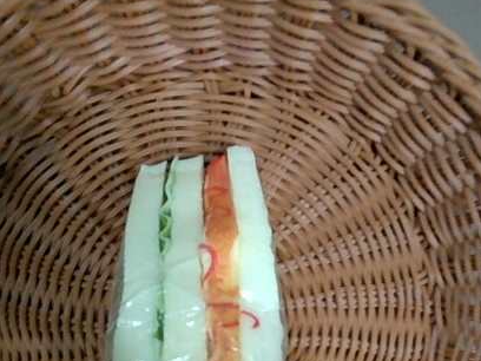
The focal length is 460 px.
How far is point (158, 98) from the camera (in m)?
0.202
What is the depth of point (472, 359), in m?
0.204
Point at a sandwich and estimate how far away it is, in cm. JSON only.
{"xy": [197, 307], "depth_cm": 12.9}
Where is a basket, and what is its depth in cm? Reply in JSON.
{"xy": [415, 248], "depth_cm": 21.7}
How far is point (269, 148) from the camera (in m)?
0.209
